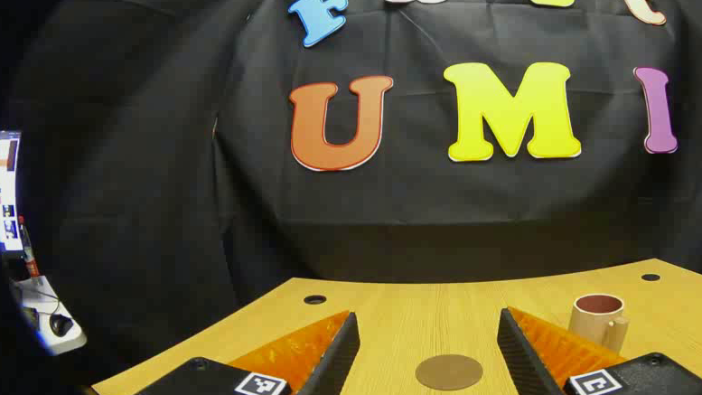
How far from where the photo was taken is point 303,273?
0.793m

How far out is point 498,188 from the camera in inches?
24.83

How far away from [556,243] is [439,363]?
19.49 inches

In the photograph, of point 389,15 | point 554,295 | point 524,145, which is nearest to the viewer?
point 554,295

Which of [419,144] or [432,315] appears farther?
[419,144]

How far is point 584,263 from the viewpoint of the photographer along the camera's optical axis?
0.554 metres

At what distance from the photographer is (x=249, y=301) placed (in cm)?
77.4

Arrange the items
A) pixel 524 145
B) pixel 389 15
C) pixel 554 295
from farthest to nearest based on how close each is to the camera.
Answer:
pixel 389 15 > pixel 524 145 > pixel 554 295

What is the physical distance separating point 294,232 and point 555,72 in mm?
872

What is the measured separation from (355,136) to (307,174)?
0.549ft

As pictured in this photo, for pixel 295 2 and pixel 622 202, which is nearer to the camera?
pixel 622 202

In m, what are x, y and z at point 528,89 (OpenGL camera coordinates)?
(0.442, 0.327, -0.598)

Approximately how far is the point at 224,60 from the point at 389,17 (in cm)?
52.5

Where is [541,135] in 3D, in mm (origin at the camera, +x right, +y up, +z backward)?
(465, 183, -590)

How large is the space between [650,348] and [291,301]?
25.90 inches

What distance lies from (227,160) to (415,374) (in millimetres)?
732

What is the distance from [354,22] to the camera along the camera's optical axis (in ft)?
2.468

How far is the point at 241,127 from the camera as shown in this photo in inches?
29.46

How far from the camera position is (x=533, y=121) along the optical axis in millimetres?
597

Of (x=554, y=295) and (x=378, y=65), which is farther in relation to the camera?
(x=378, y=65)

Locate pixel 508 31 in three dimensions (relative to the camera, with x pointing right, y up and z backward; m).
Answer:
(0.409, 0.556, -0.612)

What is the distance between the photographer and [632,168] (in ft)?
1.576

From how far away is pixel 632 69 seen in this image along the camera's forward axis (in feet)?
1.457
